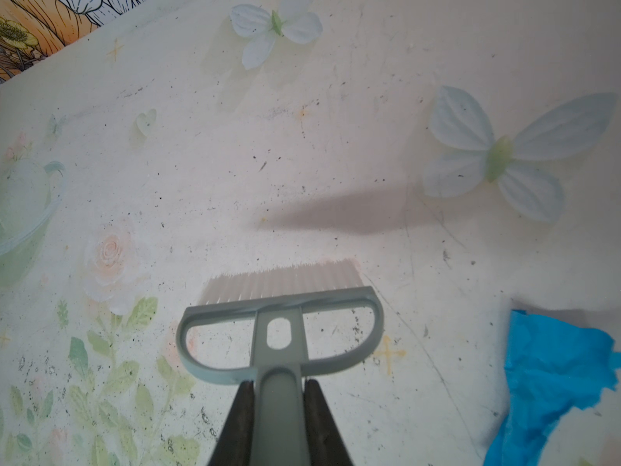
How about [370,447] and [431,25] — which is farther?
[431,25]

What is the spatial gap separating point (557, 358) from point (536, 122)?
0.146 m

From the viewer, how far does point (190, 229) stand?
0.269 m

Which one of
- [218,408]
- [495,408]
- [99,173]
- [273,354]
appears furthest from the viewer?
[99,173]

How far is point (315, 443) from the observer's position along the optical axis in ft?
0.202

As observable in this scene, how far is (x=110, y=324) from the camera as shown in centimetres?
27.9

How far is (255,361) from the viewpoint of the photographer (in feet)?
0.322

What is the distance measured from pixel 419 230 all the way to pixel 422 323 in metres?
0.065

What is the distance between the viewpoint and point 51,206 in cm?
34.1

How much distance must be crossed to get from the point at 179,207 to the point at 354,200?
190 mm

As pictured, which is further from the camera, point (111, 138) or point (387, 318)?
point (111, 138)

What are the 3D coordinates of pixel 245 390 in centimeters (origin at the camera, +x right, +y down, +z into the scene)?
(-2.1, 4.6, 7.7)

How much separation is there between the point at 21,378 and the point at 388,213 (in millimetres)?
516

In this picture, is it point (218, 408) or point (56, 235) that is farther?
point (56, 235)

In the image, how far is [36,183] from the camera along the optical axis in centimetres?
35.9

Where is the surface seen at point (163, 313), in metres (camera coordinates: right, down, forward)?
(-0.160, 0.082, 0.261)

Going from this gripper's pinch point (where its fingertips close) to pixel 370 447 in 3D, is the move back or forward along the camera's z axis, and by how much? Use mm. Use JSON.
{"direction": "forward", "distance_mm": 105}

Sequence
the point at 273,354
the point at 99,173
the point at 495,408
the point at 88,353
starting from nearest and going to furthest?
the point at 273,354 < the point at 495,408 < the point at 88,353 < the point at 99,173

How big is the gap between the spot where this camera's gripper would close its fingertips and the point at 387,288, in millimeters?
140

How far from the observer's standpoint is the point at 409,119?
22.8 centimetres

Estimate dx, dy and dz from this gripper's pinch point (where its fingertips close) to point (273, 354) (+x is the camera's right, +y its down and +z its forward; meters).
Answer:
(-0.003, -0.009, 0.011)

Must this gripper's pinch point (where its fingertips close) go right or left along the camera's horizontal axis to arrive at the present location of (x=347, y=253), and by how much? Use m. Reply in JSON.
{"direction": "right", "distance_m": 0.041}

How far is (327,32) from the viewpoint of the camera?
0.856ft

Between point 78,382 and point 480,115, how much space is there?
483mm

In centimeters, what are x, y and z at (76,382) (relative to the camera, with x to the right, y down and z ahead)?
(-29.0, 17.2, 28.0)

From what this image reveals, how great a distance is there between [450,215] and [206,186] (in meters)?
0.227

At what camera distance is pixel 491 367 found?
18.8cm
